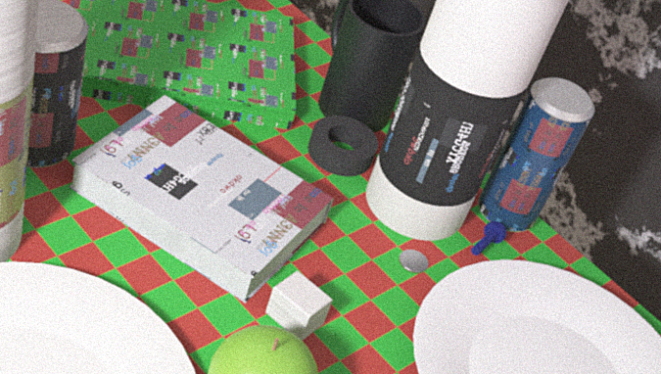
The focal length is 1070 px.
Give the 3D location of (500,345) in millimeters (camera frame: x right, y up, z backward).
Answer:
(130, -121, -819)

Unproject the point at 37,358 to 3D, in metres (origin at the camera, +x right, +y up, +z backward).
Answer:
(-0.195, -0.114, -0.706)

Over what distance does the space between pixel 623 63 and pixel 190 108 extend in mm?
488

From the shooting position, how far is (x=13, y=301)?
72.7cm

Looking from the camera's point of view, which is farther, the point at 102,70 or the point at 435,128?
the point at 102,70

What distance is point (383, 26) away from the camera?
970 mm

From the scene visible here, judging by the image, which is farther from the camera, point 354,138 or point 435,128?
point 354,138

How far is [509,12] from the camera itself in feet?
2.421

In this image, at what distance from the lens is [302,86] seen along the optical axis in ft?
3.282

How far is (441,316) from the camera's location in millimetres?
812

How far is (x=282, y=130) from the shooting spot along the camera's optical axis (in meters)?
0.947

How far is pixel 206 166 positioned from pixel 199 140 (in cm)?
3.1

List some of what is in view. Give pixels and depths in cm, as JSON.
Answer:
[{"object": "mug", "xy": [370, 55], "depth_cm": 91.3}, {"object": "bolt", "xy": [491, 236], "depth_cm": 89.3}, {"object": "can", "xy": [536, 153], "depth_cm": 86.1}]

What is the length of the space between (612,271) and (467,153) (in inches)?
19.28

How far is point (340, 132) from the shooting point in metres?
0.948

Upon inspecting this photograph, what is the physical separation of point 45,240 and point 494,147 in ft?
1.148

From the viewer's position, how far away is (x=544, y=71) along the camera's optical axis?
1.222 m
